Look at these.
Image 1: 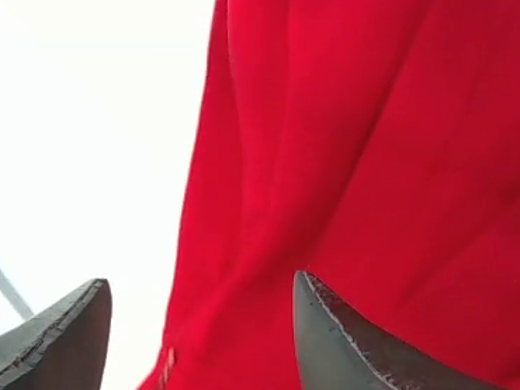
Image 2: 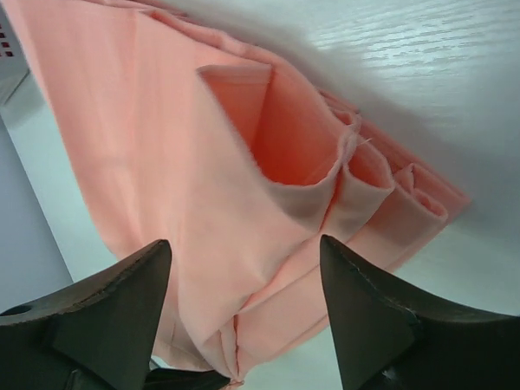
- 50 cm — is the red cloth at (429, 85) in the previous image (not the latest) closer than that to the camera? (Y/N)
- Y
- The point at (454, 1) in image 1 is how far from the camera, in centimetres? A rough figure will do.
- 23 cm
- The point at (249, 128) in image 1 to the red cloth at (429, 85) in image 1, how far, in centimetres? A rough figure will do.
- 9 cm
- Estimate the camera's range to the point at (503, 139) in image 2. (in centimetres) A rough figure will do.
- 13 cm
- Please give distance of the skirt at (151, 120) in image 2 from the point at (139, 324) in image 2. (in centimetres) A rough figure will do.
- 16 cm
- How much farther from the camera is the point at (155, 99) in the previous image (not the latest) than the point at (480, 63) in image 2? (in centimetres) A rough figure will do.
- 23 cm
